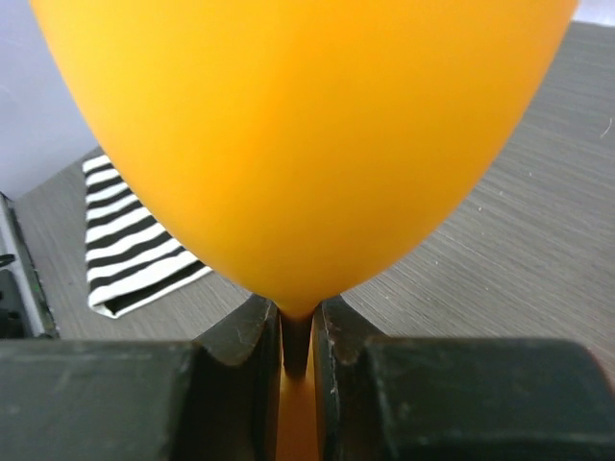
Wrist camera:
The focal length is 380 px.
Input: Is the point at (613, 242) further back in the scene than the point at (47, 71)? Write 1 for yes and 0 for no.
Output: 0
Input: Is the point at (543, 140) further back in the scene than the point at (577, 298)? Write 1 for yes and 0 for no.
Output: 1
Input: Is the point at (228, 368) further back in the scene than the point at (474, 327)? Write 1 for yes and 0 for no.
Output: 0
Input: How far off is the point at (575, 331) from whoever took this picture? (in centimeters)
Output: 26.1
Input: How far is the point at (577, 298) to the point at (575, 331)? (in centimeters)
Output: 2.7
